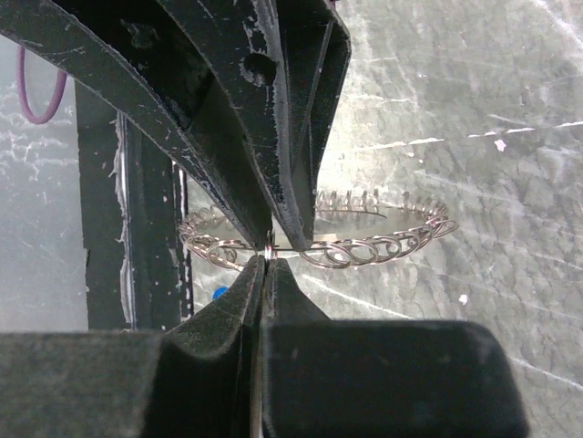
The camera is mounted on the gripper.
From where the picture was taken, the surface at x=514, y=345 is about 10.9 in away.
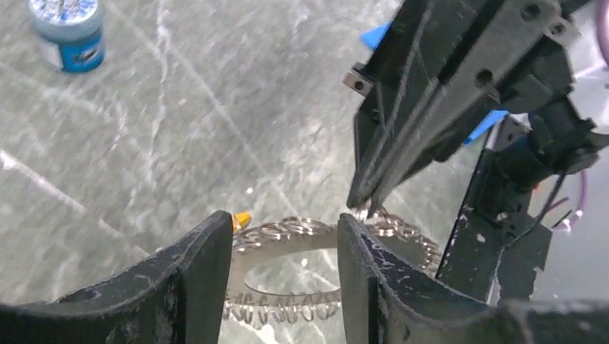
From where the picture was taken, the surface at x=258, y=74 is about 20.9 in away.
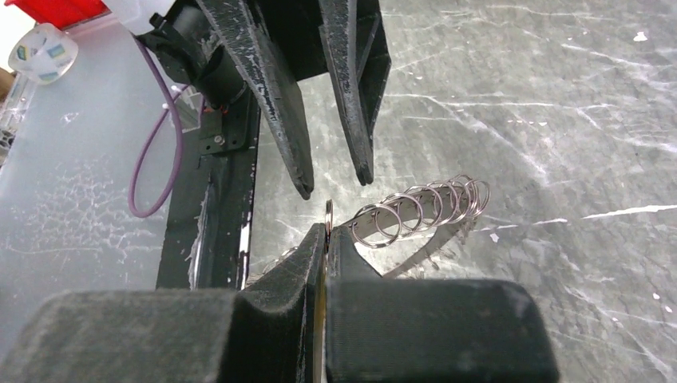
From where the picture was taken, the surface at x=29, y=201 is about 21.1 in away.
